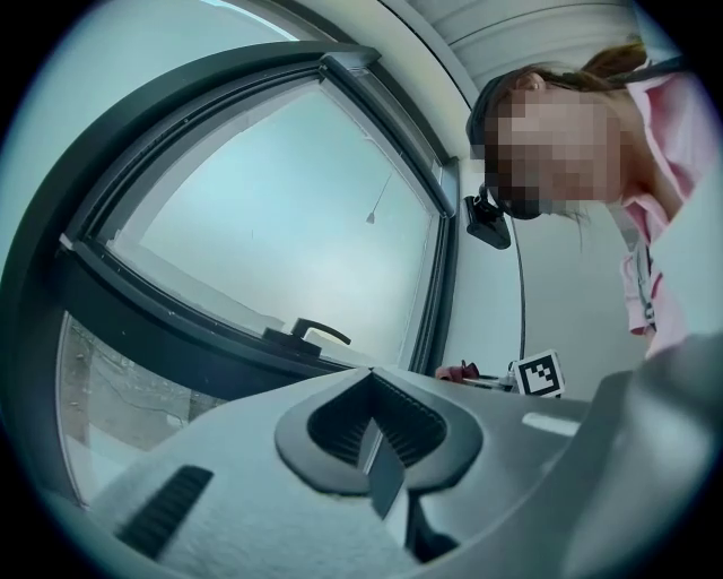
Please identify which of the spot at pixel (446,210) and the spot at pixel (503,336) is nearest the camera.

The spot at pixel (503,336)

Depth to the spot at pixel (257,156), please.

0.284 metres

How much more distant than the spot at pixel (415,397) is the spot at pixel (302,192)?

0.288 metres

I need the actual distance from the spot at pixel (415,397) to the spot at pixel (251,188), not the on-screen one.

0.415 metres

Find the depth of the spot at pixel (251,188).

0.282 metres

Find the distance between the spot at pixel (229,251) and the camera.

0.258 metres

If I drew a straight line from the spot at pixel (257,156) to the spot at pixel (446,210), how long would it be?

0.760 metres

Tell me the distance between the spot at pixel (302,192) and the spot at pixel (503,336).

0.688 metres

